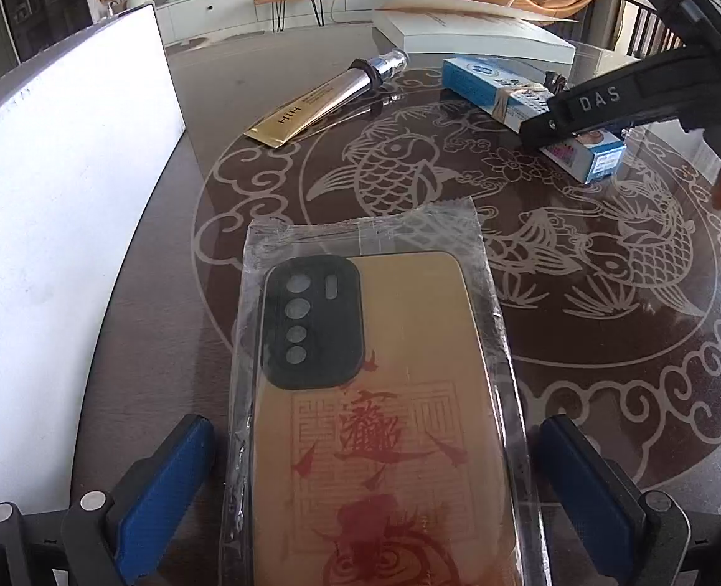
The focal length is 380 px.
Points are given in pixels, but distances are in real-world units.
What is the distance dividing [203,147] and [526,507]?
245mm

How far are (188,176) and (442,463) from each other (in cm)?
19.4

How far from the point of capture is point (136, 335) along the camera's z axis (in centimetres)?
13.4

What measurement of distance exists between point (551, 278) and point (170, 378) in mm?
152

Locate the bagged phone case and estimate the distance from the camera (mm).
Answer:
(384, 438), 95 mm

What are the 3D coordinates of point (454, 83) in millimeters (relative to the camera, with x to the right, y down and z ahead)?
(66, -150, 239)

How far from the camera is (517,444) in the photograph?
0.093m

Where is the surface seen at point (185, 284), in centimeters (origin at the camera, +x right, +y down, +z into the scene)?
(-7.3, -0.4, 14.8)

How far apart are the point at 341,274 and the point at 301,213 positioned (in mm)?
54

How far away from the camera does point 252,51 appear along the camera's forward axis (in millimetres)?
339

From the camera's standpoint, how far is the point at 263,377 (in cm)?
11.0

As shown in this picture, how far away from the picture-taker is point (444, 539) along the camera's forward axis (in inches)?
3.00

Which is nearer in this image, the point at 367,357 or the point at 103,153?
the point at 367,357

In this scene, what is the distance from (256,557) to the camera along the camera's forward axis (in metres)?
0.077

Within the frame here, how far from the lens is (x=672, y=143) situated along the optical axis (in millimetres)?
232

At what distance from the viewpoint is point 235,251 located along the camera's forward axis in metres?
0.158

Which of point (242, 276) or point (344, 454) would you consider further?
point (242, 276)

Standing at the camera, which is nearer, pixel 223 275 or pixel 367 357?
pixel 367 357
